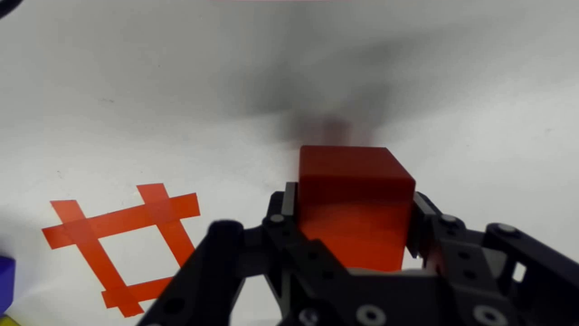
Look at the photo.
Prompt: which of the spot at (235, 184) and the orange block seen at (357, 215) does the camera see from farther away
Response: spot at (235, 184)

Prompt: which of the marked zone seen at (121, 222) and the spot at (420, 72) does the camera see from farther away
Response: marked zone seen at (121, 222)

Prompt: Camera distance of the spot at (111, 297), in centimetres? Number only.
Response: 25.2

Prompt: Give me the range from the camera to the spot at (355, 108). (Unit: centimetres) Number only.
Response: 19.1

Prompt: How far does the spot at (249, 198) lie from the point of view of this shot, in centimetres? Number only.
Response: 21.6

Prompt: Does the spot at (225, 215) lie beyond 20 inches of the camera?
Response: No

